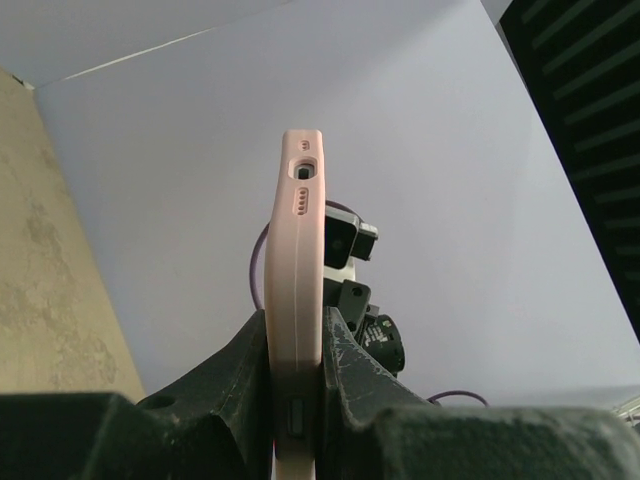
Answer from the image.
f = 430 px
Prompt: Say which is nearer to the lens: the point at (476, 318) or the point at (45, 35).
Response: point at (45, 35)

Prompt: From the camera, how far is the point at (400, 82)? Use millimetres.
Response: 878

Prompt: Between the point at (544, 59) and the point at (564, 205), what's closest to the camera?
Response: point at (564, 205)

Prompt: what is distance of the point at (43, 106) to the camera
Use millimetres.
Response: 814

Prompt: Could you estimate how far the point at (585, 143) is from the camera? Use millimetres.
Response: 2394

